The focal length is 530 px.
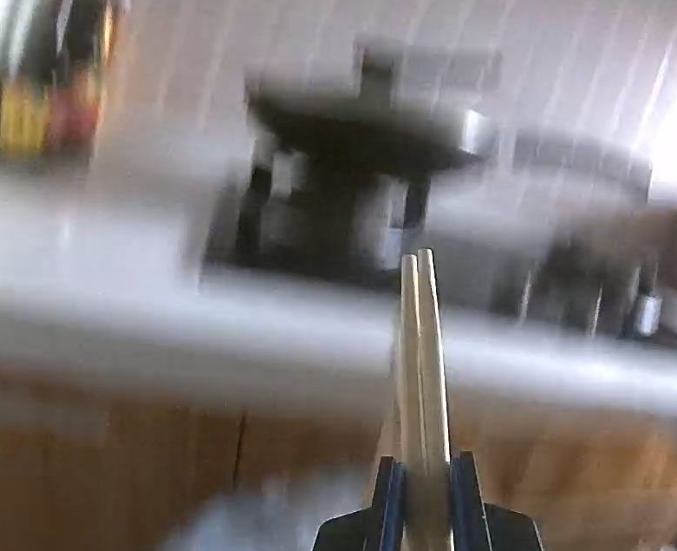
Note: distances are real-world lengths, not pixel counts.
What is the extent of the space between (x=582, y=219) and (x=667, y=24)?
1.577 feet

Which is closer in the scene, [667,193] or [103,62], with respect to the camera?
[103,62]

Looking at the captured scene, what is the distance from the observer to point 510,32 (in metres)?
0.867

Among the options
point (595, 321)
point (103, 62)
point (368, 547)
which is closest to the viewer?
point (368, 547)

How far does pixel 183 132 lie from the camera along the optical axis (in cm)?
85.6

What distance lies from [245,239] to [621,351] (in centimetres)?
41.9

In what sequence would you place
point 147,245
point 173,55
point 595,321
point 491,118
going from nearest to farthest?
point 147,245
point 595,321
point 173,55
point 491,118

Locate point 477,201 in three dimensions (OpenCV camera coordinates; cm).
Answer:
(25.7, -14.2, 97.6)

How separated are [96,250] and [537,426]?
0.363 m

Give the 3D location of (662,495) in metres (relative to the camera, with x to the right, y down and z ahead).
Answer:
(0.165, 0.111, 0.220)

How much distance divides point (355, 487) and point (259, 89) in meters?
0.405

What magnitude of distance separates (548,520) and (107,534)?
386 mm

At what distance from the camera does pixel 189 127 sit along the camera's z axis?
2.809 feet

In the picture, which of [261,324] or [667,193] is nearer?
[261,324]

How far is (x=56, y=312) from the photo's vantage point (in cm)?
32.0

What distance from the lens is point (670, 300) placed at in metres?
0.901

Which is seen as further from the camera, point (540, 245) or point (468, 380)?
point (540, 245)

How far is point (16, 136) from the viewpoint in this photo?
56.6 centimetres

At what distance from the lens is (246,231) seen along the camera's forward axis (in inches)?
21.92

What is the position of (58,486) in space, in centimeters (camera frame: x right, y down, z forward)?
(-24.3, 16.4, 38.0)

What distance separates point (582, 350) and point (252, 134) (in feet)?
2.072

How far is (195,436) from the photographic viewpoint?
0.379m

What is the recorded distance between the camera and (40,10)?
56.8 cm
